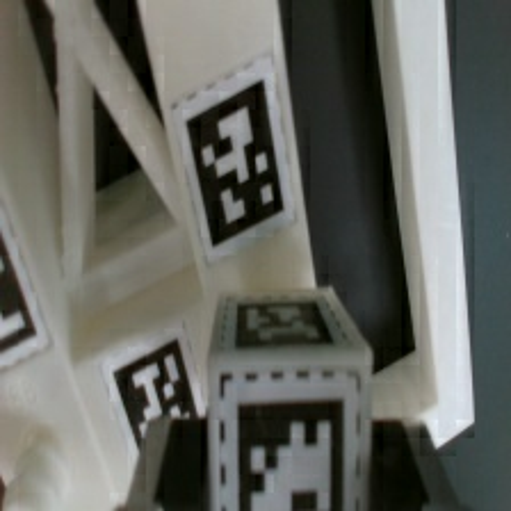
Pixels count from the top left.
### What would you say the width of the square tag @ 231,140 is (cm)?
2.4 cm

